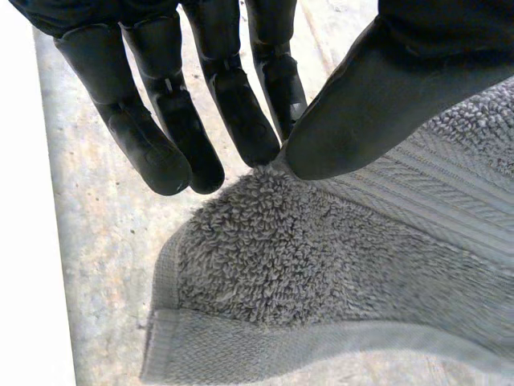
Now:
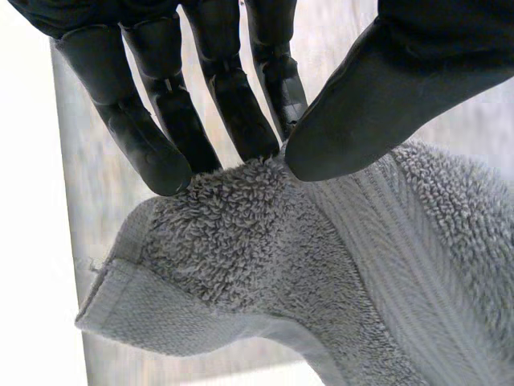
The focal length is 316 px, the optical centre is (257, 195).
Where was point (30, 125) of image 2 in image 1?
[31, 255]
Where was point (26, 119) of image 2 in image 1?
[26, 251]
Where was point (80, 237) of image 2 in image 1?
[85, 365]
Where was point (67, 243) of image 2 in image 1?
[71, 375]
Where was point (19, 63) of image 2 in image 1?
[21, 194]
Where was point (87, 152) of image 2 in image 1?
[89, 270]
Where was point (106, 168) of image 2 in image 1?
[109, 285]
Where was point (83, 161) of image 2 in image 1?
[85, 280]
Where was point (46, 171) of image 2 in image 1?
[47, 301]
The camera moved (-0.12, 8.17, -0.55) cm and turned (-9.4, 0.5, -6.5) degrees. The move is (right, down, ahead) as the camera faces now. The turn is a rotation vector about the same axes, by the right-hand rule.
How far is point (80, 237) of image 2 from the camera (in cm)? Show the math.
In image 1: (85, 365)
Lens distortion: small
Without the rotation = (85, 365) rotated by (9.4, -0.5, 6.5) degrees = (78, 285)
Parallax in y = 285 - 237 = 48 px
Pixels from centre = 285 - 195 = 90 px
Depth = (focal length * move down - pixels from centre * move ahead) / parallax = (316 * 8.17 - 90 * (-0.55)) / 48 = (2581.72 - (-49.5)) / 48 = 2631.22 / 48 = 54.8 cm
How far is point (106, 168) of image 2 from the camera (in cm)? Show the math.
In image 1: (109, 285)
Lens distortion: small
Without the rotation = (109, 285) rotated by (9.4, -0.5, 6.5) degrees = (104, 215)
Parallax in y = 215 - 168 = 47 px
Pixels from centre = 215 - 195 = 20 px
Depth = (focal length * move down - pixels from centre * move ahead) / parallax = (316 * 8.17 - 20 * (-0.55)) / 47 = (2581.72 - (-11)) / 47 = 2592.72 / 47 = 55.2 cm
